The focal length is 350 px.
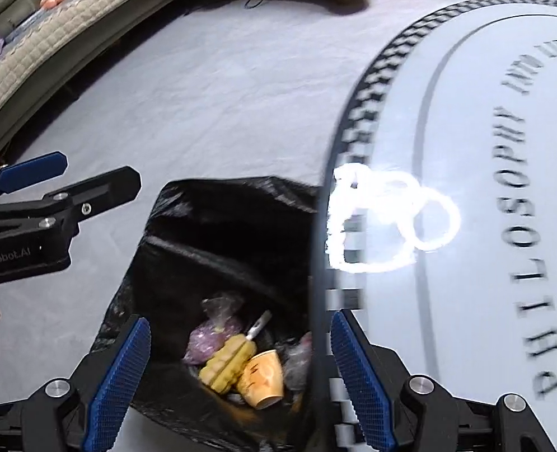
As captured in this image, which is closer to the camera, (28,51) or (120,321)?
(120,321)

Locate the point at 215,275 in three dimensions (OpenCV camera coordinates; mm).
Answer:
(-103, 82, 559)

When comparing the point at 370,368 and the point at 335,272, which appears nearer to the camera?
the point at 370,368

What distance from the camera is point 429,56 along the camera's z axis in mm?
274

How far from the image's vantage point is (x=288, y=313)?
57.5 cm

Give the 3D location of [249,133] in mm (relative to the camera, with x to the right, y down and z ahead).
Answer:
(-75, -247, 897)

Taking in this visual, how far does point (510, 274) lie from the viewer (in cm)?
16.6

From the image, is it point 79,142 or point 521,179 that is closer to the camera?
point 521,179

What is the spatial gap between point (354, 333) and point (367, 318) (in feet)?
0.27

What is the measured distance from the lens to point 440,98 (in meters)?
0.24

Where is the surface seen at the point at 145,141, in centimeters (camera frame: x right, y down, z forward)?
(-41.4, -27.1, 100.7)

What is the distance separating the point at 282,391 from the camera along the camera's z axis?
0.52 metres

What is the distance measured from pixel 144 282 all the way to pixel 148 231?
0.08 metres

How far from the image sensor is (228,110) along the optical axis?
3.198ft

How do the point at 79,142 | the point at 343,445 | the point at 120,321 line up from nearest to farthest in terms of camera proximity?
the point at 343,445 < the point at 120,321 < the point at 79,142

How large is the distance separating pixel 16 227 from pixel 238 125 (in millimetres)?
876

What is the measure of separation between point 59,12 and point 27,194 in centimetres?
77.7

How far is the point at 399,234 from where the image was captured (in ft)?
0.65

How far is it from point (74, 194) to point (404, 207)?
18.3cm

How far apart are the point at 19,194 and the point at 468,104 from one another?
1456mm

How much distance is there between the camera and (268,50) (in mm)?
1106

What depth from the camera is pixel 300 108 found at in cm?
90.3

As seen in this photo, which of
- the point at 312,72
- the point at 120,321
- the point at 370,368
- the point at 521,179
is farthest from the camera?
the point at 312,72
